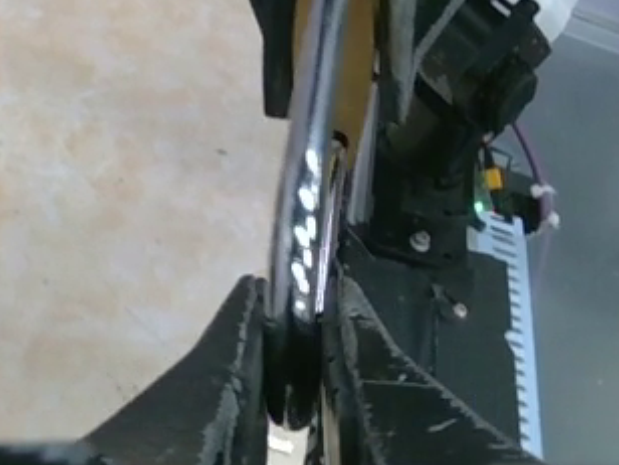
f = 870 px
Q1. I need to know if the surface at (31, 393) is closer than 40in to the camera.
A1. yes

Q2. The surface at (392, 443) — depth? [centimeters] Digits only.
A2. 8.0

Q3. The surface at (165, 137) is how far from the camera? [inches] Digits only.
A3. 22.4

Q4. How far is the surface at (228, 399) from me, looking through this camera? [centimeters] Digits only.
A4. 9.4

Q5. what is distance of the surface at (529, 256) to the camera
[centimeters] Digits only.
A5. 60.6

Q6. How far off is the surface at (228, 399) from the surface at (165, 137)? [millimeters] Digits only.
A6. 488

